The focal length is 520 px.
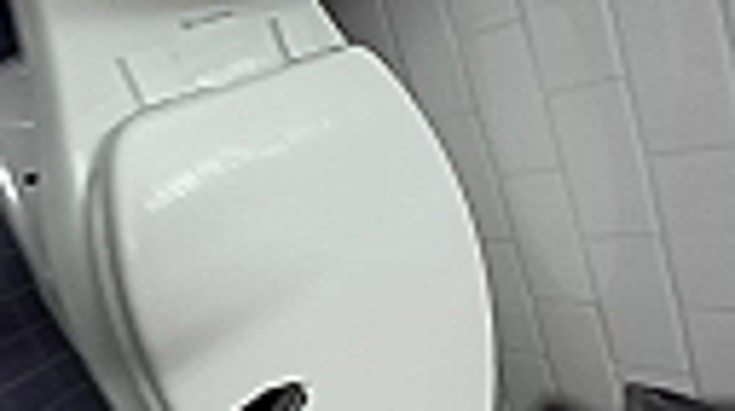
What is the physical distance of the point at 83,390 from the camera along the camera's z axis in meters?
0.717

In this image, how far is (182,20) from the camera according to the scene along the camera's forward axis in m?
0.400

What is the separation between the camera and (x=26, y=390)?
671 millimetres

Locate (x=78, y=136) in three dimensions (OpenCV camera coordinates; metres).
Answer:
(-0.188, -0.045, 0.338)

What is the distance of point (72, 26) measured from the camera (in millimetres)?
346

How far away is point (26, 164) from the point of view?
647mm

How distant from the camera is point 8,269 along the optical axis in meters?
0.668

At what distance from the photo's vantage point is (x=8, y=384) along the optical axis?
659mm

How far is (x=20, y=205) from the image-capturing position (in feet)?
2.113

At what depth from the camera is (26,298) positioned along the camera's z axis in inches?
26.73
